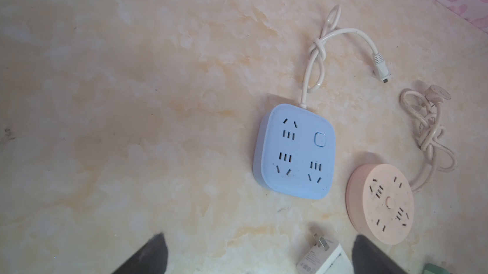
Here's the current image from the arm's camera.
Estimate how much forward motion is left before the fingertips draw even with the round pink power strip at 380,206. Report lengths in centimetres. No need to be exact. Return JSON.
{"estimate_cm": 13}
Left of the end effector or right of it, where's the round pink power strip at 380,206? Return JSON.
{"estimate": "right"}
